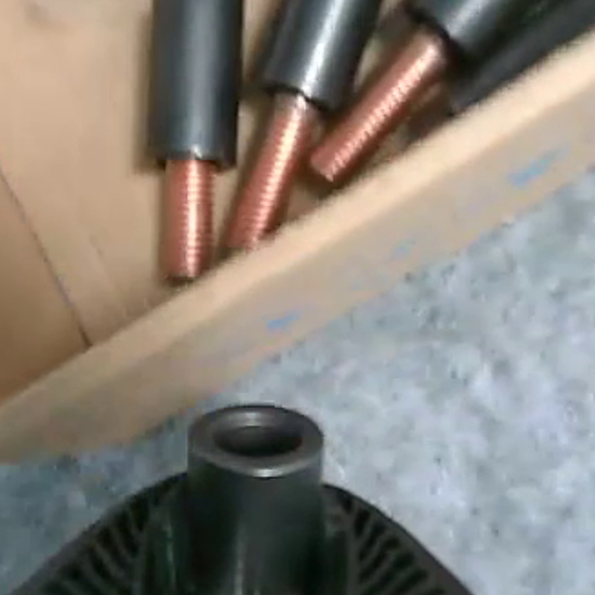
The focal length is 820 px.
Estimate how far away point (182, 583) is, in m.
0.12
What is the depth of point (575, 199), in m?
0.14
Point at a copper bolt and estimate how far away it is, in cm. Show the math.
Position in the image: (417, 66)
Endpoints: (320, 177), (441, 39)
Size in pixels = √((441 - 320)² + (177 - 39)²) = 184 px
Physical size ≈ 3.1 cm
Depth = focal length × physical size / size in pixels = 820 × 3.1 / 184 = 13.8 cm
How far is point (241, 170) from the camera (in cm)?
16.2
